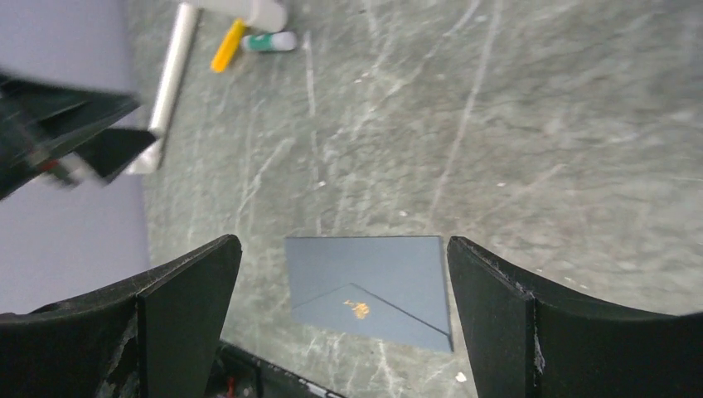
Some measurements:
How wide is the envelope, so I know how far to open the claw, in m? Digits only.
0.110
